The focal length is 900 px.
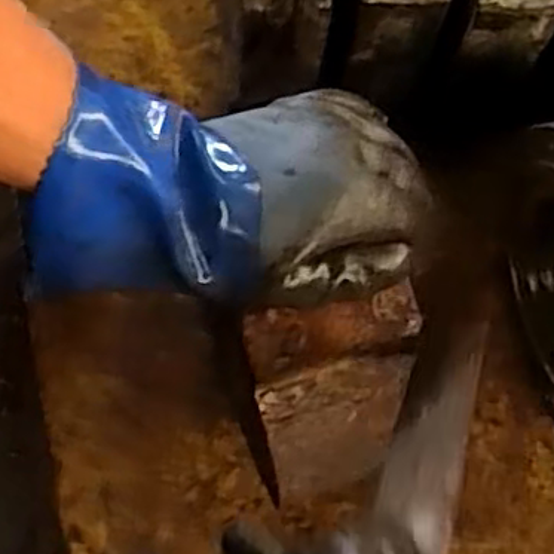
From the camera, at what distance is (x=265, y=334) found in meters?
0.43

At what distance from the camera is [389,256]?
0.43 meters

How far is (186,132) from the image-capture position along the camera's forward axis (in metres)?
0.40

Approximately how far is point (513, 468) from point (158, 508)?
248mm

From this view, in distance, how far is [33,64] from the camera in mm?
337

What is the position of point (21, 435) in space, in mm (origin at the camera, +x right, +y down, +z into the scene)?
(-183, 113, 652)

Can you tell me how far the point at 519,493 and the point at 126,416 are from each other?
278 mm

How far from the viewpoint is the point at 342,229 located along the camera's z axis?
1.326ft

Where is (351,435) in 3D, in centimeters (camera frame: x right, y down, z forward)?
(3.9, 8.2, 48.2)

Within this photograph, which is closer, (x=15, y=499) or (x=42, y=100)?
(x=42, y=100)

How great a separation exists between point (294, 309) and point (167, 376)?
248 mm

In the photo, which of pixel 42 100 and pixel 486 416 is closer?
pixel 42 100

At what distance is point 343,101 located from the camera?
0.46 m

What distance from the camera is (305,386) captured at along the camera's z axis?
460 mm

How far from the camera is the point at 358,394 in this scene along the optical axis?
472 millimetres

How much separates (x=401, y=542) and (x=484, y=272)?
387 millimetres

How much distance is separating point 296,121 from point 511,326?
0.967 ft

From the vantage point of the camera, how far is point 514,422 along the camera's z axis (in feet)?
2.15

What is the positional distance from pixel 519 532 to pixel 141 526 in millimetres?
256

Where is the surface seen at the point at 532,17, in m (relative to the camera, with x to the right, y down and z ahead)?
(0.168, -0.171, 0.582)
